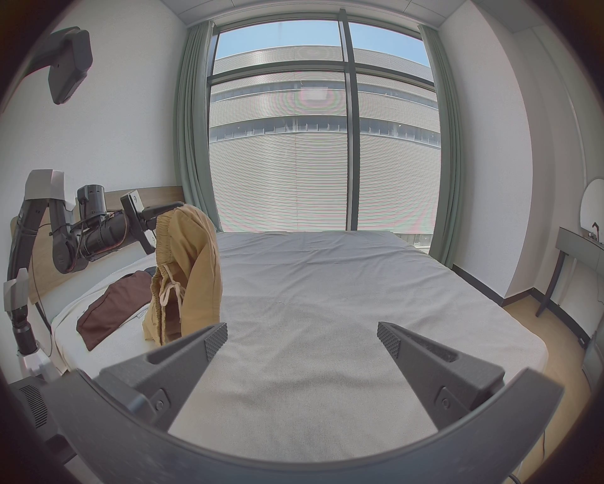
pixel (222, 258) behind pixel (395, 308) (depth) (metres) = 0.42
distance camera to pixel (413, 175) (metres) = 1.32
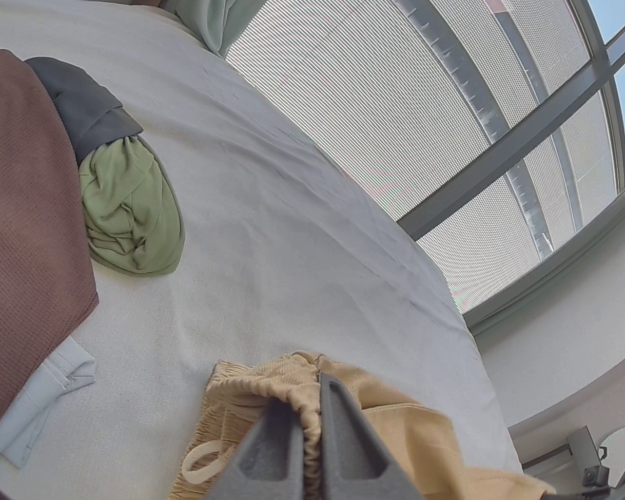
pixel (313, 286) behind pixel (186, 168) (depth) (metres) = 0.07
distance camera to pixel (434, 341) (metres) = 0.67
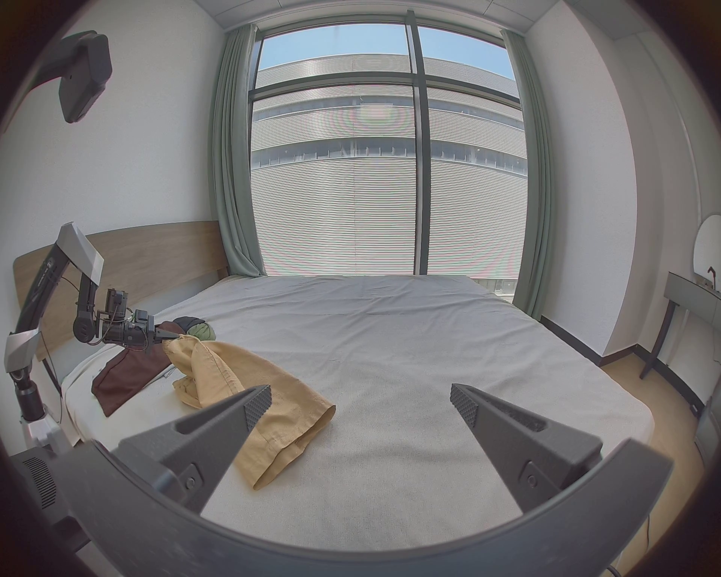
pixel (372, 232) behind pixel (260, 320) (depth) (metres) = 0.76
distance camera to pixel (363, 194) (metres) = 1.42
